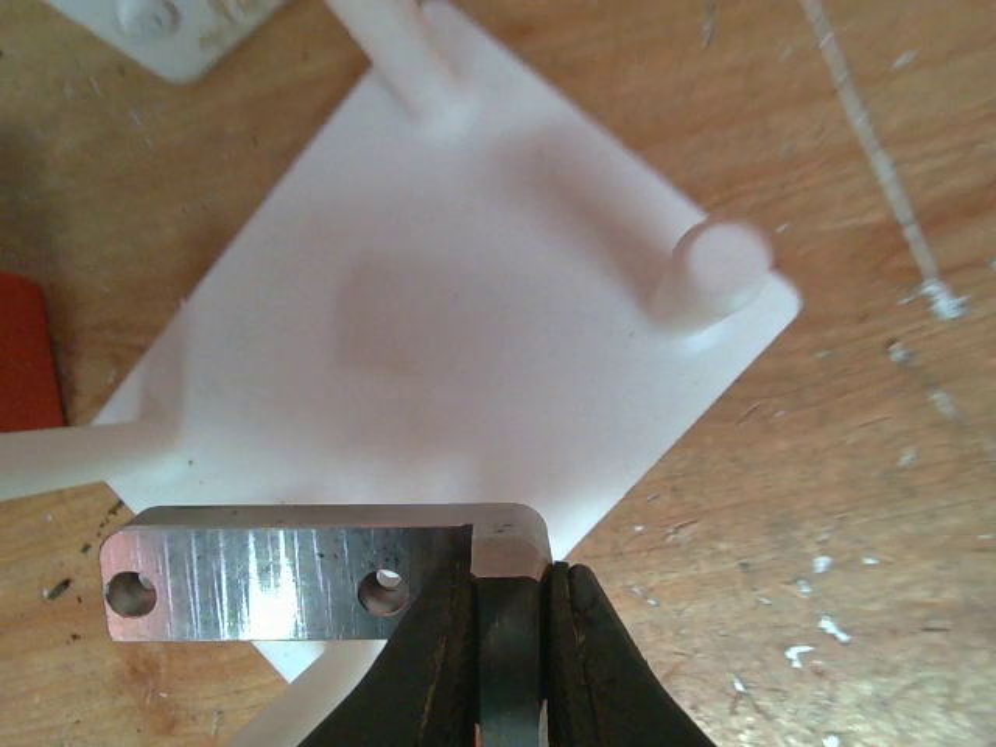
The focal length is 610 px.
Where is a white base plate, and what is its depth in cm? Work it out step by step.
Position in the image: (467, 312)
Edge pixels: (227, 249), (591, 527)
Span in the image = √((591 - 227)² + (527 - 249)²) = 458 px
Actual span ≈ 12.0 cm
Distance from the camera = focal length × actual span / span in the image = 610 × 12.0 / 458 = 16.0 cm
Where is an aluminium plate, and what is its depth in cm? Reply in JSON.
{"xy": [296, 579], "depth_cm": 10.1}
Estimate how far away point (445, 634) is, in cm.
6.9
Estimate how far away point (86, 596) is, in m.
0.189
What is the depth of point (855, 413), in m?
0.148
